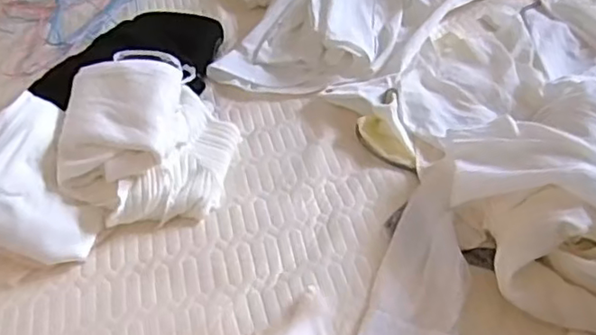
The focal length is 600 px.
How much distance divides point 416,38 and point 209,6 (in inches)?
16.64

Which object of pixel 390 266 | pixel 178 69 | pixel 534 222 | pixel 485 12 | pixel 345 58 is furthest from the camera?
pixel 485 12

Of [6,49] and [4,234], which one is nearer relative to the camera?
[4,234]

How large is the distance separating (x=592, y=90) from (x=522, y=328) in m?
0.313

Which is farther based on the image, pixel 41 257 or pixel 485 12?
pixel 485 12

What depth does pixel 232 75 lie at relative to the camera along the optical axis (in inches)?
39.44

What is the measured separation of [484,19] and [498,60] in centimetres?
18.6

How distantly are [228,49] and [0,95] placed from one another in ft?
1.265

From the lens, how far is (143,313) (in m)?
0.701

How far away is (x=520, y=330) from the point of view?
68.9 cm

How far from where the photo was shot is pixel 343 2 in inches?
42.39

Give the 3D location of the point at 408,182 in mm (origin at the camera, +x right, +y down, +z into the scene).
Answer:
(154, 20, 838)

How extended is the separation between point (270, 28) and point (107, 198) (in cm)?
45.7

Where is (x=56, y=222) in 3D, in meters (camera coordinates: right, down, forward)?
(-0.289, 0.065, 0.723)

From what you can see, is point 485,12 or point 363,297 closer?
point 363,297

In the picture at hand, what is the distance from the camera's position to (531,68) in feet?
3.203

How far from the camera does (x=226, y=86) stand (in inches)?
38.93

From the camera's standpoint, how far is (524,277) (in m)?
0.666

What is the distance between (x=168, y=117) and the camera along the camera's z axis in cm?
79.1

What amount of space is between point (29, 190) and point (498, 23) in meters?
0.873

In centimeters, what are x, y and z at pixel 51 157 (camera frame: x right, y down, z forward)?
(-30.9, -1.4, 75.1)

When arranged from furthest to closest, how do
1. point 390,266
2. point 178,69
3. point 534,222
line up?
1. point 178,69
2. point 390,266
3. point 534,222

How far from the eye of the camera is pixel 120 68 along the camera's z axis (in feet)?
2.658
